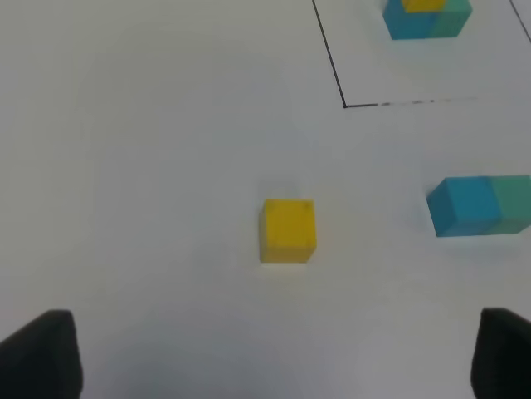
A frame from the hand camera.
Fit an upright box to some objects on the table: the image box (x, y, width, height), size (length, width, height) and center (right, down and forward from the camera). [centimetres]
- blue cube: [427, 176, 75, 61]; [4.4, 4.2, 3.8]; [17.2, 0.9, 44.4] cm

